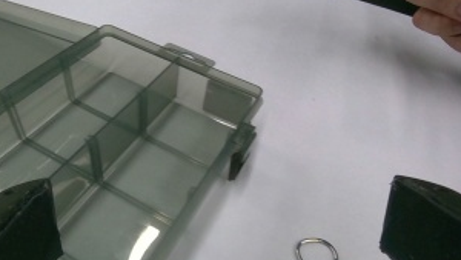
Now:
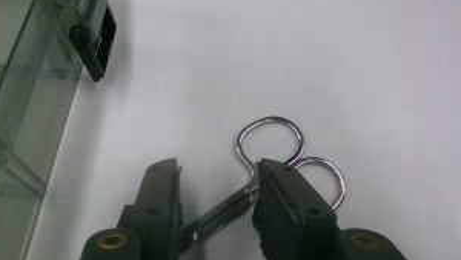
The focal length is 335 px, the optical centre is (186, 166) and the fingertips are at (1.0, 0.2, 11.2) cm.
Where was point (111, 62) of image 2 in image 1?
[240, 173]
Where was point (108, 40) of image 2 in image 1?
[244, 162]
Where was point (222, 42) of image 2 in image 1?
[305, 184]
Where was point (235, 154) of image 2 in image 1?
[294, 253]
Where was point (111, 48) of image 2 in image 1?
[243, 166]
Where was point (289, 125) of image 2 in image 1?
[331, 248]
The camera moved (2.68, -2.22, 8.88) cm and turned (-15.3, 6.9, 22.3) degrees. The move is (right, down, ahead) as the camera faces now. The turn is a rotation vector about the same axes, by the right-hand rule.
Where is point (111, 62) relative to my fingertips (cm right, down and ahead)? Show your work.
Same point in image 1: (240, 173)
Lens distortion: small
With the camera's turn undone = (240, 173) rotated by (15.3, -6.9, -22.3) degrees = (182, 70)
Shift in x = 182 - 111 = 71 px
Pixels from centre = 182 - 186 = -4 px
Depth = (focal length * move right - pixels from centre * move ahead) / shift = (335 * 2.68 - (-4) * 8.88) / 71 = (897.8 - (-35.52)) / 71 = 933.32 / 71 = 13.1 cm
Right of the camera = (x - centre x) * depth / focal length = (111 - 186) * 13.1 / 335 = -2.9 cm
Down from the camera = (y - centre y) * depth / focal length = (62 - 166) * 13.1 / 335 = -4.1 cm
Offset = (right, down, depth) - fingertips = (-2.9, -4.1, 13.1) - (1.0, 0.2, 11.2) = (-3.9, -4.3, 1.9) cm
If I closed now, would that point be between the fingertips? no
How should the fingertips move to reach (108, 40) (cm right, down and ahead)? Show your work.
Same point in image 1: (244, 162)
Lens distortion: small
With the camera's turn undone = (244, 162) rotated by (15.3, -6.9, -22.3) degrees = (182, 58)
Shift in x = 182 - 108 = 74 px
Pixels from centre = 182 - 186 = -4 px
Depth = (focal length * move right - pixels from centre * move ahead) / shift = (335 * 2.68 - (-4) * 8.88) / 74 = (897.8 - (-35.52)) / 74 = 933.32 / 74 = 12.6 cm
Right of the camera = (x - centre x) * depth / focal length = (108 - 186) * 12.6 / 335 = -2.9 cm
Down from the camera = (y - centre y) * depth / focal length = (40 - 166) * 12.6 / 335 = -4.7 cm
Offset = (right, down, depth) - fingertips = (-2.9, -4.7, 12.6) - (1.0, 0.2, 11.2) = (-3.9, -4.9, 1.4) cm
If I closed now, would that point be between the fingertips? no
